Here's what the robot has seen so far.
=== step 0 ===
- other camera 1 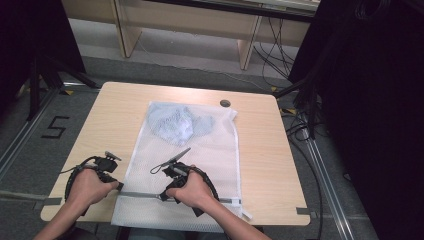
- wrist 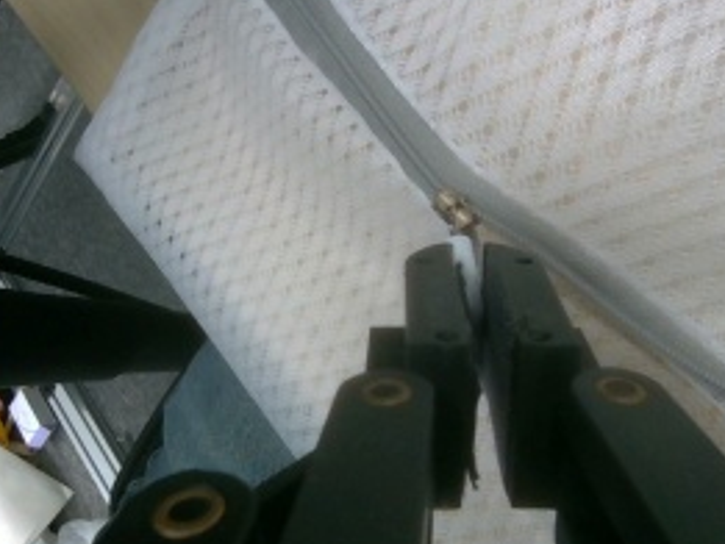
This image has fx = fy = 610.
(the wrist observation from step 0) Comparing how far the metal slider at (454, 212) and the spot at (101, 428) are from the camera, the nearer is the metal slider at (454, 212).
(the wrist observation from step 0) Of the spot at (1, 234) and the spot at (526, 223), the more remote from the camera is the spot at (1, 234).
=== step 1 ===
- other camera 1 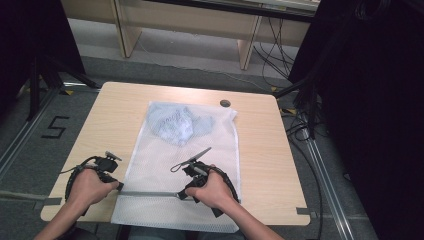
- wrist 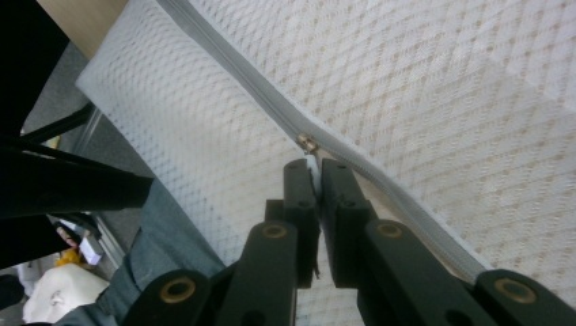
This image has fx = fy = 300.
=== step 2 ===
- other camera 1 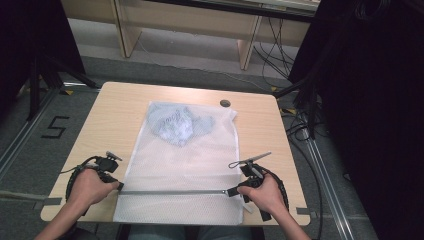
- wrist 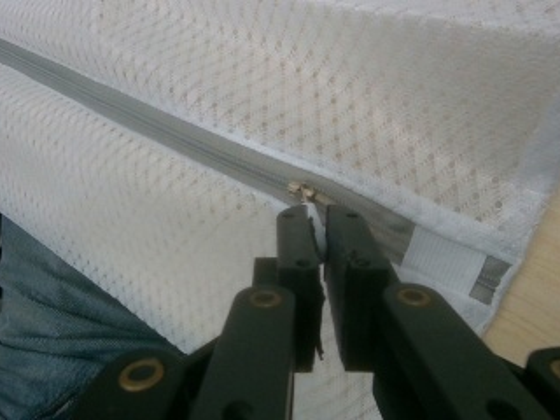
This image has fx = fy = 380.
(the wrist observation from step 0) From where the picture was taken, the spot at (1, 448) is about 127 centimetres away.
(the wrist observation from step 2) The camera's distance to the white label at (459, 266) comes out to 13 centimetres.
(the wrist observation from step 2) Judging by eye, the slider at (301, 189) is 15 centimetres from the camera.
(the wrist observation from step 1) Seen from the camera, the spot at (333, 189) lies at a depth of 9 centimetres.
